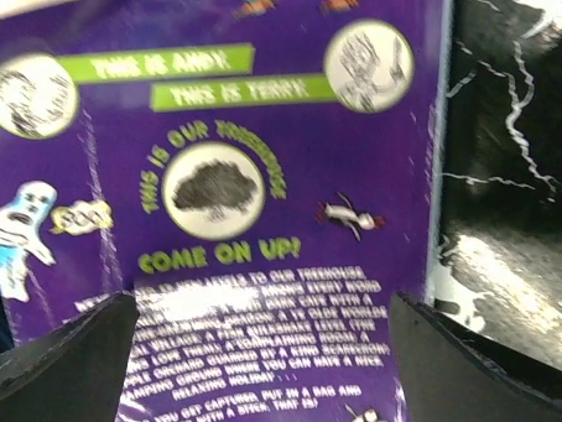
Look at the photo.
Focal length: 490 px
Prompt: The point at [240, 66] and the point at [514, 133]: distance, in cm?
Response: 8.5

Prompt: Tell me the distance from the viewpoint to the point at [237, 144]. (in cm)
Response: 14.2

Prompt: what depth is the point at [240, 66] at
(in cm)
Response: 13.6

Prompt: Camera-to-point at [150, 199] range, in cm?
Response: 14.5

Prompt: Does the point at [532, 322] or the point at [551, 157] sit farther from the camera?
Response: point at [532, 322]

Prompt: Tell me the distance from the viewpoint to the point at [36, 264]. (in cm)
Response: 14.9

